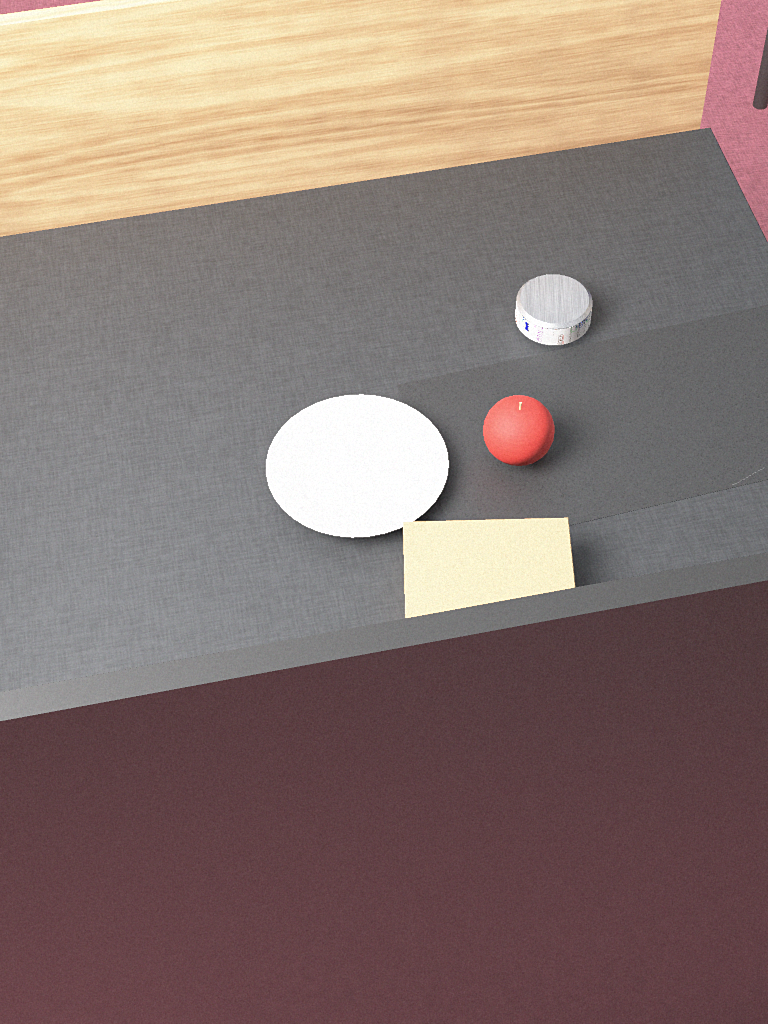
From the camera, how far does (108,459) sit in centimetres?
170.7

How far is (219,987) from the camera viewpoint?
131.8 centimetres

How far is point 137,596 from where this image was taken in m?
1.60

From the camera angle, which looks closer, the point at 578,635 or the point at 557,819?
the point at 578,635

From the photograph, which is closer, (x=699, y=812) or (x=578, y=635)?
(x=578, y=635)

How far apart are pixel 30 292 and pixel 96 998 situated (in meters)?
0.88

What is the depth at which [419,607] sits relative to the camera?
152.0 centimetres

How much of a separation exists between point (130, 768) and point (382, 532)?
2.103 feet

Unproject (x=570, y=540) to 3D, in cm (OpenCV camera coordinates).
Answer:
(18.2, 2.8, 156.4)

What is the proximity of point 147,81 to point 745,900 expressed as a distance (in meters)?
1.12

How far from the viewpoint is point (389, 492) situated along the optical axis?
166.4 centimetres

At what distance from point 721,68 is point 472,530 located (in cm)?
190.2

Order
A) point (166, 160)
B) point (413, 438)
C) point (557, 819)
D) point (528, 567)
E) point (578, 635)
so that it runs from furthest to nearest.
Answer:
point (166, 160)
point (413, 438)
point (528, 567)
point (557, 819)
point (578, 635)

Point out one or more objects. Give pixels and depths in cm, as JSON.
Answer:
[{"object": "can", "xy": [553, 309], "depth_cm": 177.5}]

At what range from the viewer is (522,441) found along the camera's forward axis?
163.7 centimetres

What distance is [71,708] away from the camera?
94.0 centimetres

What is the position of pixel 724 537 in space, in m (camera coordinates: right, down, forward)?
(0.346, 0.026, 1.624)

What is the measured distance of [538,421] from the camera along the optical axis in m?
1.64
